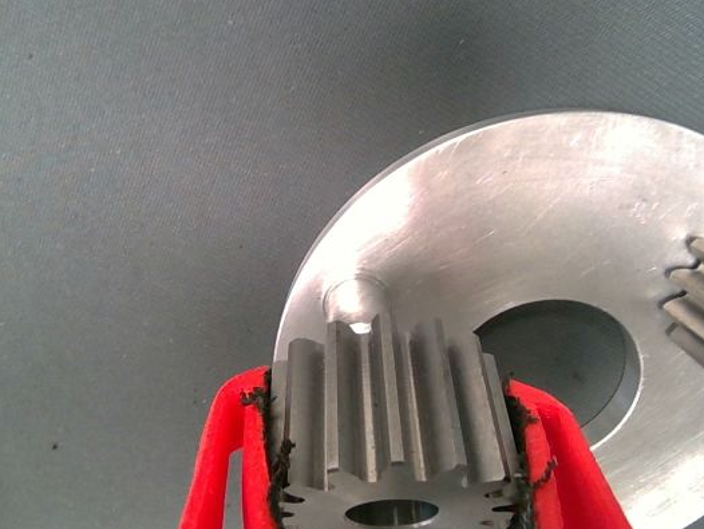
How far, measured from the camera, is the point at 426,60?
0.373 ft

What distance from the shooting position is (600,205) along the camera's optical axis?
0.120 metres

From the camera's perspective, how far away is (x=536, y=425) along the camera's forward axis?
79 millimetres

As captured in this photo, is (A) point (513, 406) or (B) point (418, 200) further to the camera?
(B) point (418, 200)

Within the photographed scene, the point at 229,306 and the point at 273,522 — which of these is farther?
the point at 229,306

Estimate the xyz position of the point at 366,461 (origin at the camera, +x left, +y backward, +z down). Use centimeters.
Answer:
(-0.2, -7.6, 2.9)

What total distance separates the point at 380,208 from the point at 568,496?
0.068m

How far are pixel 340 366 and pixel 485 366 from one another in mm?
24

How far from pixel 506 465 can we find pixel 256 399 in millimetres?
39

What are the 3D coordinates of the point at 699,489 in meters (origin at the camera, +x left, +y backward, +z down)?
(-0.098, -0.150, 0.064)

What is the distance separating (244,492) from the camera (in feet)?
0.236

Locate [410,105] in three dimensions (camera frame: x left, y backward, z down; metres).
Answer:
(-0.013, -0.117, -0.035)

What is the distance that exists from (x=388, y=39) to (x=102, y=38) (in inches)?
2.41

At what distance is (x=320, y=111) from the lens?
117 millimetres

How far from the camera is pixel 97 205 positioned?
4.79 inches

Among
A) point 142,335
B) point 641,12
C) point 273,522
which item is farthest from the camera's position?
point 142,335

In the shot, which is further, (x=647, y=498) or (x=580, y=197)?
(x=647, y=498)

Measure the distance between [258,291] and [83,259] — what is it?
4.4 cm

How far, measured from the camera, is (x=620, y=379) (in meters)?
0.145

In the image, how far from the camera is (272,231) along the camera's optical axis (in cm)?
12.6

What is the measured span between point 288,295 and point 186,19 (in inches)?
2.57

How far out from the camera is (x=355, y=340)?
8.8 centimetres

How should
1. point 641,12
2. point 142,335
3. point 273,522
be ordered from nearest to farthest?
point 273,522 → point 641,12 → point 142,335
